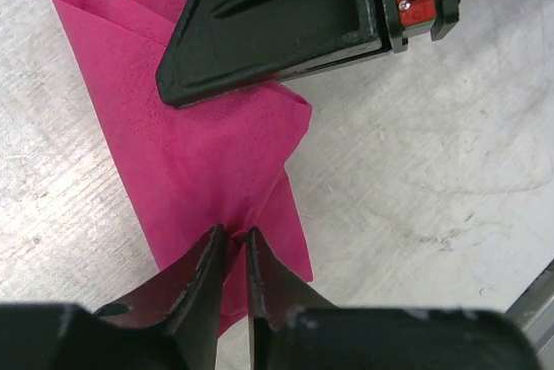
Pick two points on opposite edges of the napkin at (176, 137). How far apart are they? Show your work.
Physical size ≈ 8.0 cm
Opposite edges: (114, 163), (289, 90)
Size in pixels = √((289 − 114)² + (163 − 90)²) = 190 px
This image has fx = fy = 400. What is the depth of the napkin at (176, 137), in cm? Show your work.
Depth = focal length × physical size / size in pixels = 400 × 8.0 / 190 = 16.8 cm
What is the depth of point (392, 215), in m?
0.21
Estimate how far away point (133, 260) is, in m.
0.18
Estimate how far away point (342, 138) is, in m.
0.20
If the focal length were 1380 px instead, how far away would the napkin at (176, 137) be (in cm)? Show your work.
Depth = focal length × physical size / size in pixels = 1380 × 8.0 / 190 = 58.1 cm
